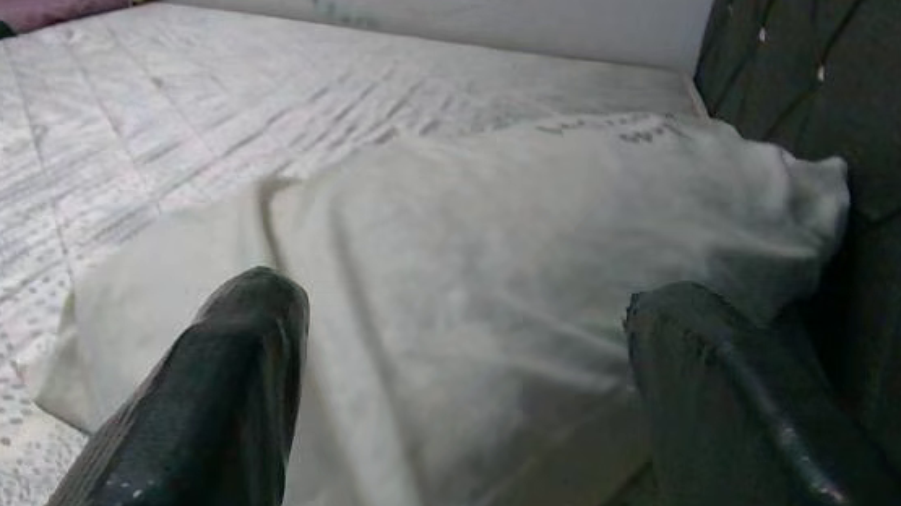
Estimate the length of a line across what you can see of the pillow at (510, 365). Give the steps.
True size ≈ 26.3 cm
Endpoints: (343, 164), (615, 490)
Apparent size = √((615 − 343)² + (490 − 164)²) = 425 px
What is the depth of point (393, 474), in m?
0.245
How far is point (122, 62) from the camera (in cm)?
116.4
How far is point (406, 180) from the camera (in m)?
0.419
